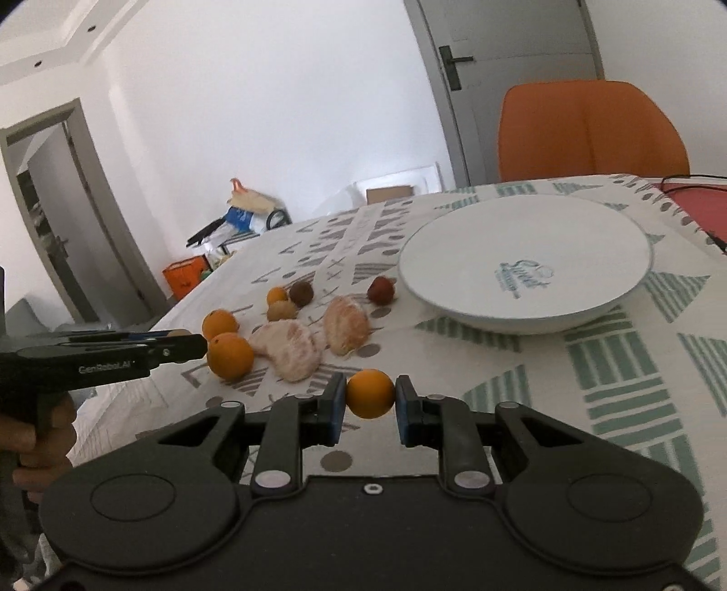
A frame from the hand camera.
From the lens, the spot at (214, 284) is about 48 cm away.
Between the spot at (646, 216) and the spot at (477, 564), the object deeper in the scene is the spot at (646, 216).
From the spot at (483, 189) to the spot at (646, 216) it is 25 cm.
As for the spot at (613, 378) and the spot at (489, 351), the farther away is the spot at (489, 351).
